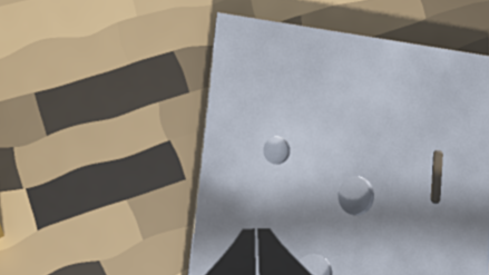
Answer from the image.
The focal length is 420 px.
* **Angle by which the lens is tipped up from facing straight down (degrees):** 11
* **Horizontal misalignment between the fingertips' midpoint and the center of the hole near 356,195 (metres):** 0.072
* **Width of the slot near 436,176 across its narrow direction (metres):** 0.006
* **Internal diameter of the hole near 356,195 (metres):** 0.021
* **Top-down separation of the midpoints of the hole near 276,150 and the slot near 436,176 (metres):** 0.094
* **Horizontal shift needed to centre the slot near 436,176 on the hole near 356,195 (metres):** 0.050
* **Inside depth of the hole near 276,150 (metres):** 0.005
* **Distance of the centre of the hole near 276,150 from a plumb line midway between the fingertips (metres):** 0.038
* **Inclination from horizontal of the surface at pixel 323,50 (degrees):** 0
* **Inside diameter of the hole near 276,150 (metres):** 0.015
